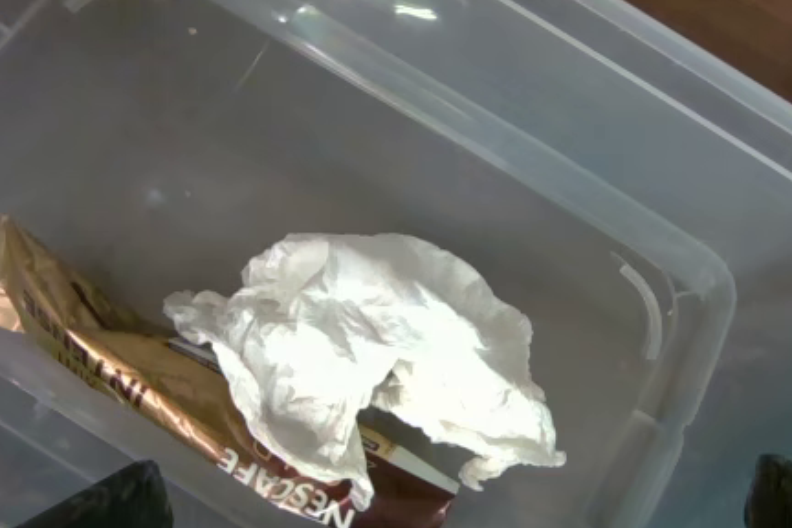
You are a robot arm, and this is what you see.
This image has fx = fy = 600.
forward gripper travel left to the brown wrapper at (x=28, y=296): 0.094 meters
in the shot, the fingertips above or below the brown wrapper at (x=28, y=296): below
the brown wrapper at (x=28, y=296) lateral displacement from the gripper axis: 0.137 meters to the left
